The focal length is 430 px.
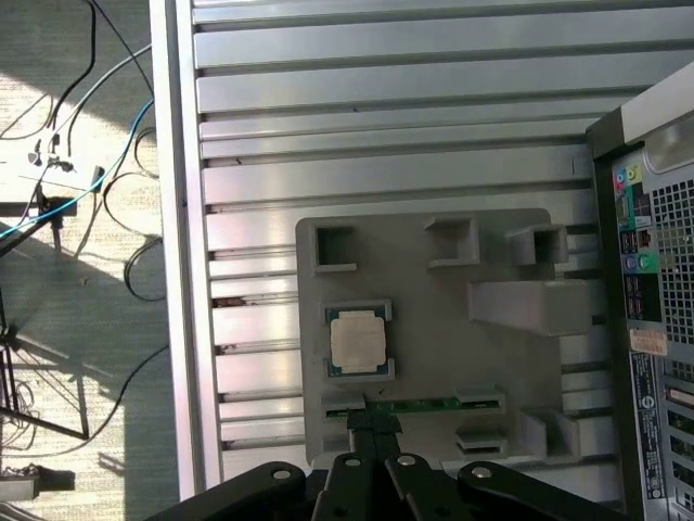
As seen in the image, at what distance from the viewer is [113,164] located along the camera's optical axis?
119.8cm

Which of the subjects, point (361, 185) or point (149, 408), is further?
point (149, 408)

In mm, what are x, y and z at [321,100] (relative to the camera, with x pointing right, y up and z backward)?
(-21, 144, -371)

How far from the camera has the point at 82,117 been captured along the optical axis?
1202mm

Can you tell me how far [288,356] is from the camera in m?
0.360

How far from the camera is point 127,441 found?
3.834 feet

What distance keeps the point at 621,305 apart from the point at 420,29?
0.957 feet

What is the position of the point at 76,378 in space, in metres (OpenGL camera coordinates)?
(-0.740, -0.307, -1.171)

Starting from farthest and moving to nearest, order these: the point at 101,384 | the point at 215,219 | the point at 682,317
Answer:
the point at 101,384 → the point at 215,219 → the point at 682,317

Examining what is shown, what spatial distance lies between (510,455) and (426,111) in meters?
0.294

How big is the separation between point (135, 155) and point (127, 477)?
0.889m

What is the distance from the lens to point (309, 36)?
37.3 centimetres

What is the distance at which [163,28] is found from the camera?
368 millimetres

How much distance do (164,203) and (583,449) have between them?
417 millimetres

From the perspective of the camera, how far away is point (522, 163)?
0.373 meters

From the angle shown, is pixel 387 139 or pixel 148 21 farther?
pixel 148 21

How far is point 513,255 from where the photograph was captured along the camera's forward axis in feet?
1.163

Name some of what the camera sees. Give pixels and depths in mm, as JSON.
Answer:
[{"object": "thin green strip", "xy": [434, 403], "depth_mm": 349}, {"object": "cpu", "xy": [358, 339], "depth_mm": 342}]
